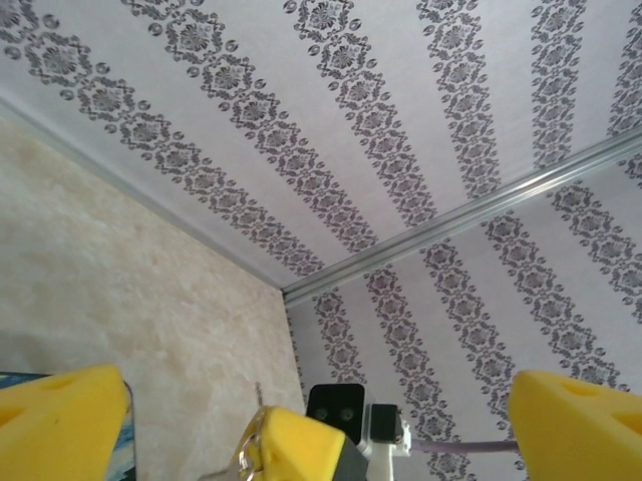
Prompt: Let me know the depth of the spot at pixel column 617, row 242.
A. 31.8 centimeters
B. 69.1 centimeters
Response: B

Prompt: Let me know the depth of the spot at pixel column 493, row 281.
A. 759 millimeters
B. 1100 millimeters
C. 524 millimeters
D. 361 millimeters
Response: A

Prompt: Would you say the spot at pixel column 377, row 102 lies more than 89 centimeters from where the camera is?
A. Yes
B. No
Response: B

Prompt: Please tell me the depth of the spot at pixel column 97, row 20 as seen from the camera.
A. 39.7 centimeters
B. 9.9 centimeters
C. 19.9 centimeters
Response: A

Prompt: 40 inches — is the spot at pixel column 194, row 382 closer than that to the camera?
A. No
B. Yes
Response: B

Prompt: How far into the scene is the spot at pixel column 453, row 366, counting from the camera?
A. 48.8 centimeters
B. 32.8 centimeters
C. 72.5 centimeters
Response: C

